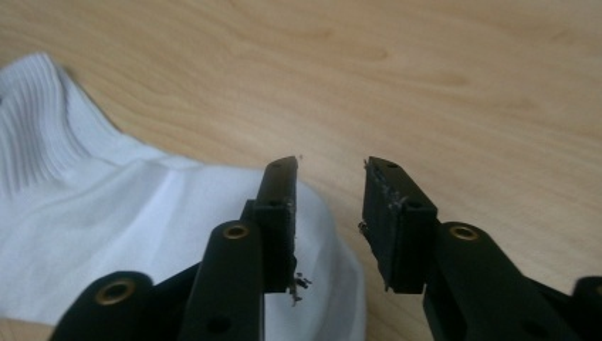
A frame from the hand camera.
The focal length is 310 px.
Input: ok so the surface at (56, 166) and the surface at (88, 269), which one is further away from the camera in this shot
Output: the surface at (56, 166)
Input: What is the distance between the camera and the surface at (44, 159), in inches?
Output: 7.2 in
Input: Tell me how far into the scene the surface at (34, 41) sits, measured from the camera. Answer in inches.
Output: 9.5 in
Input: Need to know if the surface at (355, 243) is further from the camera than the surface at (497, 249). Answer yes or no.
Output: yes
Input: the depth at the surface at (524, 256), in inches?
Output: 5.4 in
